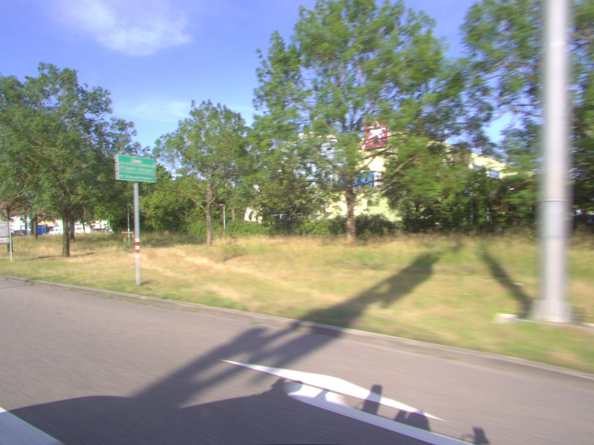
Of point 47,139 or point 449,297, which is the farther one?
point 47,139

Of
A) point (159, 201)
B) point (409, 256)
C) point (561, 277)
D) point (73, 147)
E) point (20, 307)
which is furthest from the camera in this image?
point (159, 201)

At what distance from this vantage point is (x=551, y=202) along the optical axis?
5472mm

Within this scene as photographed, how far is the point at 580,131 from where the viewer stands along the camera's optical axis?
13.8 metres

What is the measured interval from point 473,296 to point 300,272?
503 cm

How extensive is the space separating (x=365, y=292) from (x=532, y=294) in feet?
11.2

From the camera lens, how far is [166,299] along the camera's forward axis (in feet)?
25.5

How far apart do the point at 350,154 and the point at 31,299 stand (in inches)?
387

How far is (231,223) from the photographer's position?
128 ft

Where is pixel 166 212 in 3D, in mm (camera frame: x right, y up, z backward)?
(-16784, 1202, -47136)

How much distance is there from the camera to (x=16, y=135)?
16.5 m

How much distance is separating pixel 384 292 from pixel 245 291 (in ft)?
10.4

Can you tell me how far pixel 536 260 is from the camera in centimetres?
934

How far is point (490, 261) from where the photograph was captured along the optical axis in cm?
1016

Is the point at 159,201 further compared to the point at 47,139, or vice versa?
the point at 159,201

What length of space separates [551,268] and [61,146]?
20915mm

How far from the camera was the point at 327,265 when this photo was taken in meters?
11.9

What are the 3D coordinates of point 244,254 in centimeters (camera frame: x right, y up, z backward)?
(-216, -130, -1509)

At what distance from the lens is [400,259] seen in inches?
473

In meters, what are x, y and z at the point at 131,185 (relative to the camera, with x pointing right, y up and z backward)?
(-8.50, 1.79, -18.81)

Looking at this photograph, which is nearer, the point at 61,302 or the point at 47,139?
the point at 61,302

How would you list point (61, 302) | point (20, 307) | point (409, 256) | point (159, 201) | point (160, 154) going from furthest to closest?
point (159, 201) → point (160, 154) → point (409, 256) → point (61, 302) → point (20, 307)

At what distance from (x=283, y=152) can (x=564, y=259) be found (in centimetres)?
962
